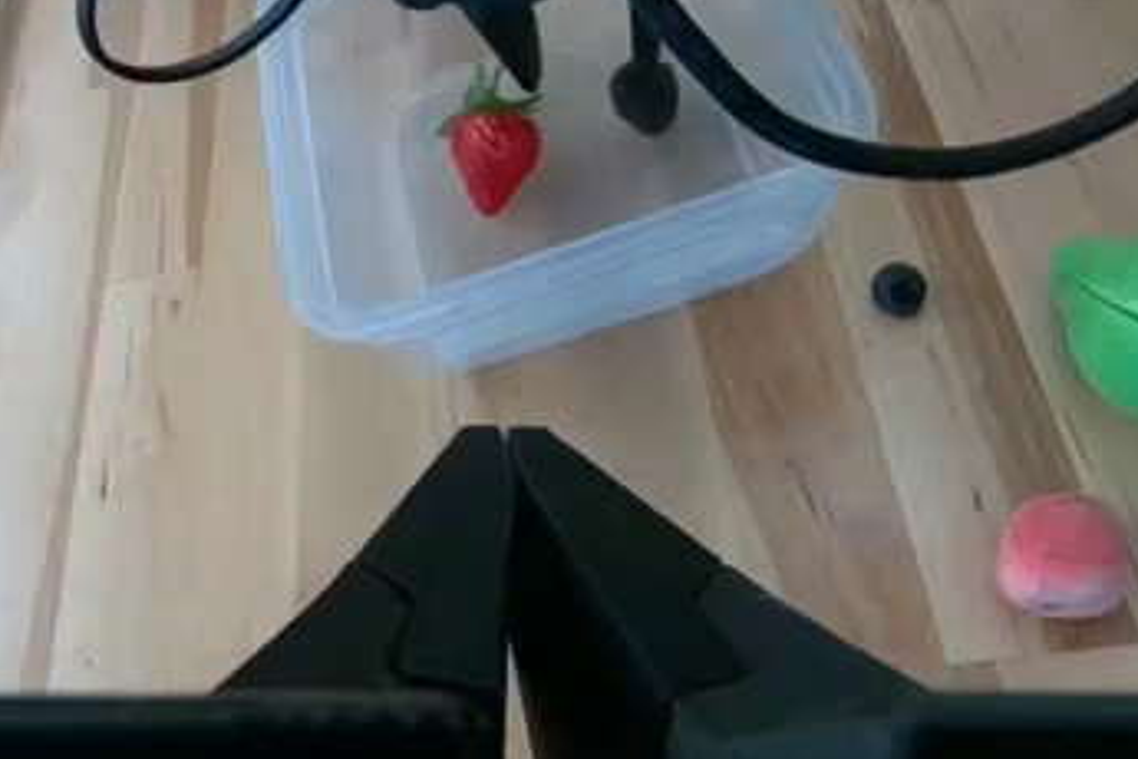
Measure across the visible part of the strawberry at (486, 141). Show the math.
Real size ~ 3.4 cm
Edge pixels: (449, 120), (531, 168)
Size in the image = sqrt((531 - 449)**2 + (168 - 120)**2) = 95 px
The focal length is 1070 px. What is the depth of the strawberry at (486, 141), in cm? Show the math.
Depth = focal length * real size / size in the image = 1070 * 3.4 / 95 = 38.3 cm
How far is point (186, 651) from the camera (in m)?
0.33
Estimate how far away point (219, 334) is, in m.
0.39
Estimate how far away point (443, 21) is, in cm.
43.2
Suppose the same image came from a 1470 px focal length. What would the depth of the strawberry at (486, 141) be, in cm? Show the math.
Depth = focal length * real size / size in the image = 1470 * 3.4 / 95 = 52.6 cm
